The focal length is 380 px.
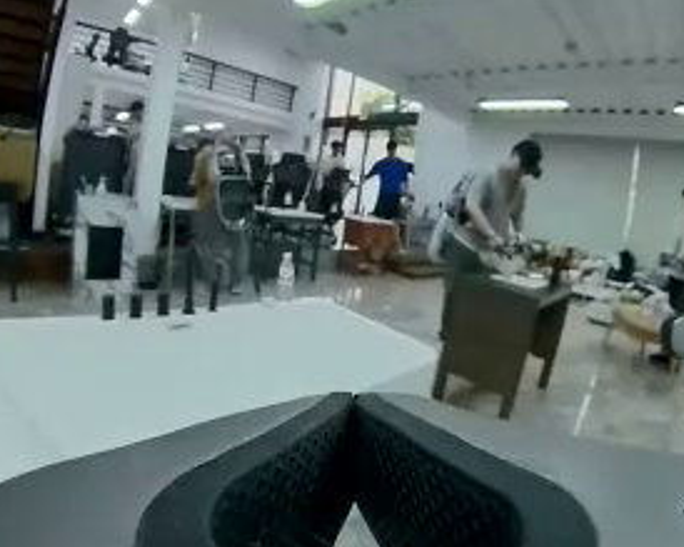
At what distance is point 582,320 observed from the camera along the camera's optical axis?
13.553ft

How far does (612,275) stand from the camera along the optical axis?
4.686 metres

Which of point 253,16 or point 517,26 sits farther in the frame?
point 253,16

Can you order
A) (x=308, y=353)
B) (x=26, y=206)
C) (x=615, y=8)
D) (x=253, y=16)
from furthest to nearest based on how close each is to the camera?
(x=253, y=16)
(x=26, y=206)
(x=615, y=8)
(x=308, y=353)

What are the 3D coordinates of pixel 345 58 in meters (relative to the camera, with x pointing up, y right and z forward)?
(2.616, 0.045, 4.141)

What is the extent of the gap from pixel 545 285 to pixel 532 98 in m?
3.033

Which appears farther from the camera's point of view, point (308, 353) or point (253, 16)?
point (253, 16)

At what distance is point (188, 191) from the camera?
3.530 meters

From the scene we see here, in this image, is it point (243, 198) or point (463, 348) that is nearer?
point (463, 348)

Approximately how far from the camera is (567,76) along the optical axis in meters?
3.518

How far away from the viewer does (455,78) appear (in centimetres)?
445.5

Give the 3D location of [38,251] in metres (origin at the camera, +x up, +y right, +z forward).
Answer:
(0.103, -2.477, 2.623)

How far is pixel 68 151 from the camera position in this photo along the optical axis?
109.47 inches

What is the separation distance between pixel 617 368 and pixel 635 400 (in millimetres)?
614

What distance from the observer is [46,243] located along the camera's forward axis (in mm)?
2702

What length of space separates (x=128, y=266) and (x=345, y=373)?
2366 mm

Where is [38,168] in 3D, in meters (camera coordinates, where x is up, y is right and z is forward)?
(0.809, -2.612, 2.646)

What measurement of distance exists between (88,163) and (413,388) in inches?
127.88

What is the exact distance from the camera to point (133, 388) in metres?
0.895

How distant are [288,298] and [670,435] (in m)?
2.349

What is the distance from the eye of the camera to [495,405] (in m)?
2.167

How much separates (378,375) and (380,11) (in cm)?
327.1

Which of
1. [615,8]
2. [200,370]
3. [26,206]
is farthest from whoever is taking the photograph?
[26,206]
